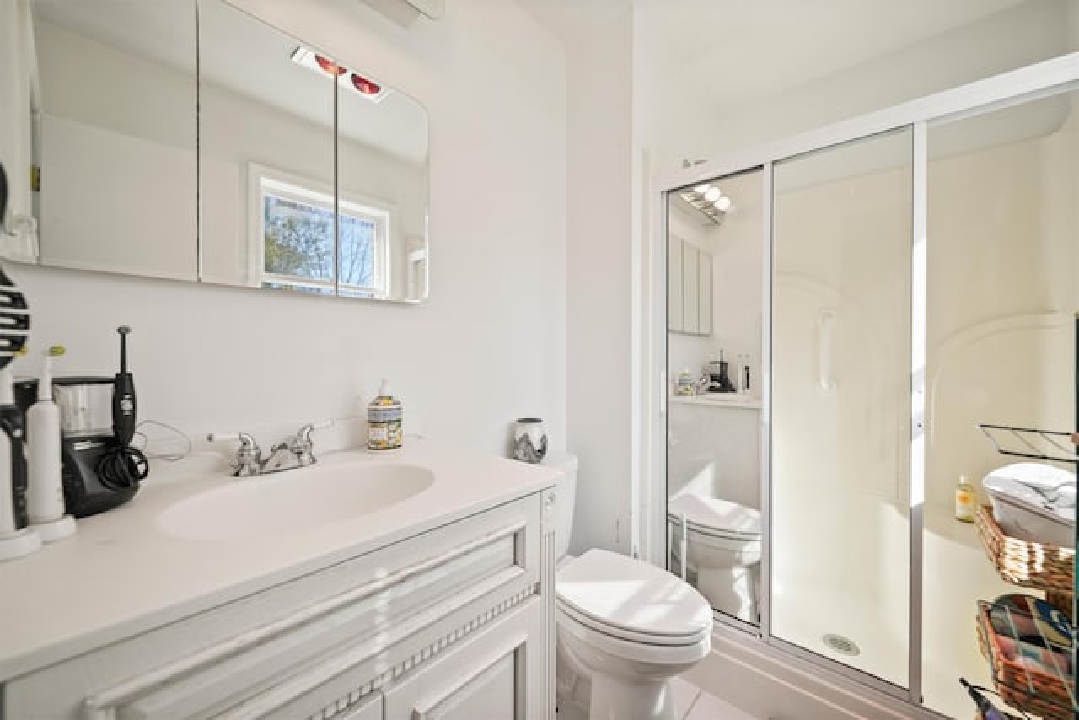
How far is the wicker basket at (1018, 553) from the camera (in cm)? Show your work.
Opposite edges: (974, 524), (1074, 576)
Real span ≈ 25.9 cm
Apparent span = √((1074 − 974)² + (576 − 524)²) = 113 px
Focal length ≈ 420 px
Depth = focal length × real span ÷ apparent span = 420 × 25.9 ÷ 113 = 96.3 cm
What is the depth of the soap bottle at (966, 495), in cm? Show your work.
Opposite edges: (965, 475), (965, 522)
Real span ≈ 17.8 cm
Apparent span = 522 − 475 = 47 px
Depth = focal length × real span ÷ apparent span = 420 × 17.8 ÷ 47 = 159.1 cm
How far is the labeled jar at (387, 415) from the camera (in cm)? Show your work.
Opposite edges: (384, 381), (384, 450)
Real span ≈ 17.7 cm
Apparent span = 450 − 381 = 69 px
Depth = focal length × real span ÷ apparent span = 420 × 17.7 ÷ 69 = 107.7 cm
